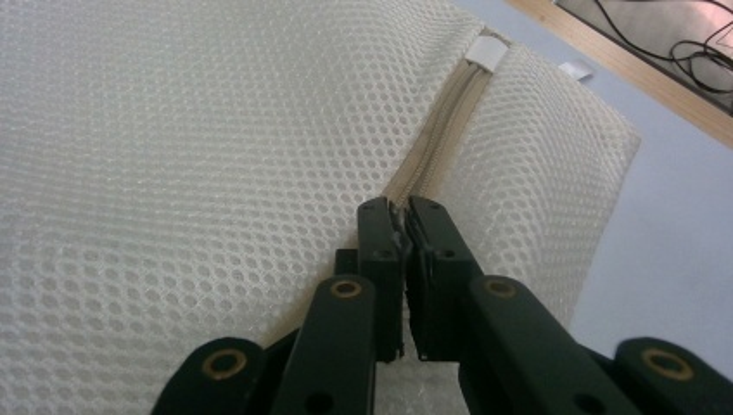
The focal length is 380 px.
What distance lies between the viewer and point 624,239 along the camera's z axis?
0.467ft

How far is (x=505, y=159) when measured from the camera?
0.13 meters

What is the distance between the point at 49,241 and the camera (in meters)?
0.10

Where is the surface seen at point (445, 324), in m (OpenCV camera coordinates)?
(0.016, 0.023, 0.074)

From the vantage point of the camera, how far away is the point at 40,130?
4.36 inches

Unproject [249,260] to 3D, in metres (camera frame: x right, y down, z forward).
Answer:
(-0.033, 0.015, 0.105)

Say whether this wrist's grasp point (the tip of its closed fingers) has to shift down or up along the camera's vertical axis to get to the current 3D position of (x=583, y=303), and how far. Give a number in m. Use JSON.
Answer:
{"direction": "down", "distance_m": 0.026}

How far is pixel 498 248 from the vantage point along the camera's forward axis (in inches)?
4.23

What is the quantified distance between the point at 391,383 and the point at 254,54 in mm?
120

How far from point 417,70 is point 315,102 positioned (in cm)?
4.3

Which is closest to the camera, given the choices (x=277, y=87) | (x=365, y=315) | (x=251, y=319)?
(x=365, y=315)

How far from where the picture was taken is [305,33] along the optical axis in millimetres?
145

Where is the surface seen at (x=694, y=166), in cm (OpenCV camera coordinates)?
(14.6, -1.8, 16.6)

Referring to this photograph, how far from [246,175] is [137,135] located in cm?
3.6

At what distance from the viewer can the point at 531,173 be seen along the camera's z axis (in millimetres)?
133

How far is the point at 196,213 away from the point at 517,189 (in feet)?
0.34

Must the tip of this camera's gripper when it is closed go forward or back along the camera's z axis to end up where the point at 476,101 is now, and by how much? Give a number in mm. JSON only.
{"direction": "forward", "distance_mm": 33}

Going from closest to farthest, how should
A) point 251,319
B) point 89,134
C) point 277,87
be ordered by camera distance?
1. point 251,319
2. point 89,134
3. point 277,87

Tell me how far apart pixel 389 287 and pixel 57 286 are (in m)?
0.08

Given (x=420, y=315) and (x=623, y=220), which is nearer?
(x=420, y=315)

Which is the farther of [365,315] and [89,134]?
[89,134]

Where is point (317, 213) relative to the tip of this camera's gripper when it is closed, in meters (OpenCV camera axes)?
(-0.023, -0.005, 0.001)

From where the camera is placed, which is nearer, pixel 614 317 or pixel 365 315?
pixel 365 315

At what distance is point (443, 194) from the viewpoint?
0.12m

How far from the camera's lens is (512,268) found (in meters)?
0.10

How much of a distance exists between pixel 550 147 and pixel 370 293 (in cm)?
10.6

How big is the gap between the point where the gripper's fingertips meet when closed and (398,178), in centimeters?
1.6
